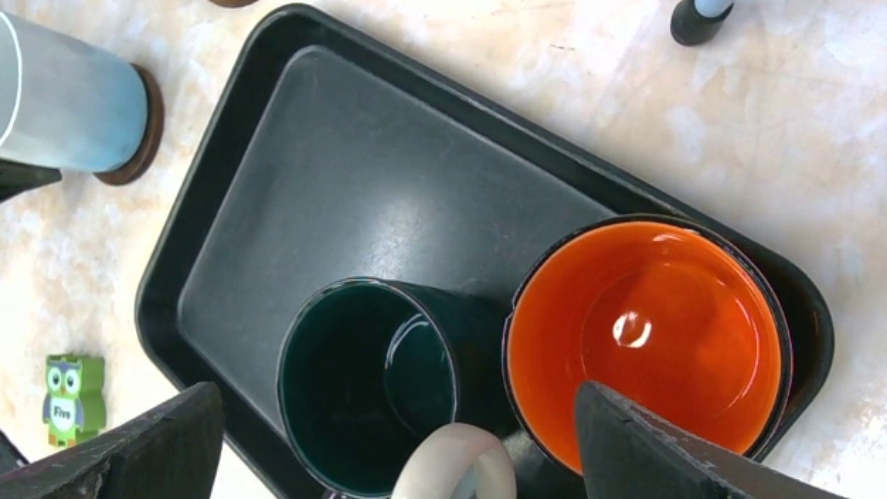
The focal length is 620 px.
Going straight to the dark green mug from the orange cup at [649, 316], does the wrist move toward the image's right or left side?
left

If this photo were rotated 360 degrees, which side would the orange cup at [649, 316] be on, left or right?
right

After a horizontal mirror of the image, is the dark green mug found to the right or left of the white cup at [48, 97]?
left

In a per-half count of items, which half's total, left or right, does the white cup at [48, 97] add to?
left

